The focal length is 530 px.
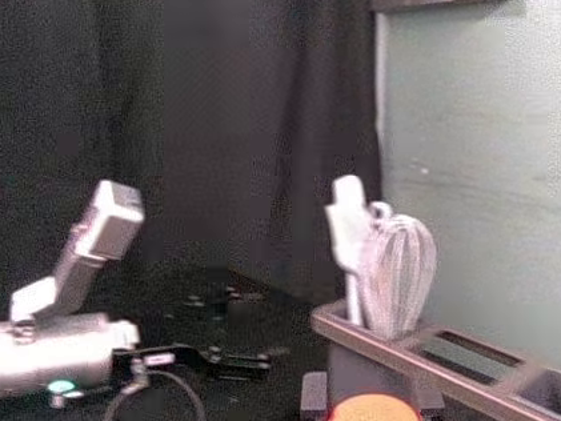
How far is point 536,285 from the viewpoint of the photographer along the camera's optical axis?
0.819 m

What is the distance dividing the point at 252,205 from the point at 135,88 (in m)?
0.284

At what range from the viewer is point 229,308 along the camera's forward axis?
52.2 centimetres

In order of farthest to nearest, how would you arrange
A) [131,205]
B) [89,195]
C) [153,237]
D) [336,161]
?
[336,161] → [153,237] → [89,195] → [131,205]

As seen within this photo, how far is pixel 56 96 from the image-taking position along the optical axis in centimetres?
77.3

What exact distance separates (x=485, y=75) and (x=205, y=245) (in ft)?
1.837

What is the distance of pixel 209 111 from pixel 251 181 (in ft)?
0.480

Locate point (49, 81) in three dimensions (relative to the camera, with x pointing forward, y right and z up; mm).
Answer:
(765, -322, 181)

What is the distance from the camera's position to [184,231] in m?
0.924

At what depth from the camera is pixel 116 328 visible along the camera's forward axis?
0.449 m

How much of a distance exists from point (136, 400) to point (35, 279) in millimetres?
343

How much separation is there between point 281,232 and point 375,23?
1.393ft

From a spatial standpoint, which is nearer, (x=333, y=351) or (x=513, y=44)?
(x=333, y=351)

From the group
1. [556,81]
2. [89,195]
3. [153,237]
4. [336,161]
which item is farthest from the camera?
[336,161]

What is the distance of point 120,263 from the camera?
886mm

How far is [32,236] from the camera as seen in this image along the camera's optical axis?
807 mm

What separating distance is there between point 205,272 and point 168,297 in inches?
4.30

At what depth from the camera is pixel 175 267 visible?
93.5 centimetres

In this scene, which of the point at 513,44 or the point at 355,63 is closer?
the point at 513,44

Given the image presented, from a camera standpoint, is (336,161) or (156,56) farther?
(336,161)

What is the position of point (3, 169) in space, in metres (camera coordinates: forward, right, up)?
(0.768, -0.384, 0.057)

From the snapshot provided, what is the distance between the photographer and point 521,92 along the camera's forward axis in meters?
0.785

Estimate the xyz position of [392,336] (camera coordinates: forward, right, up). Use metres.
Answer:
(0.358, 0.077, -0.087)
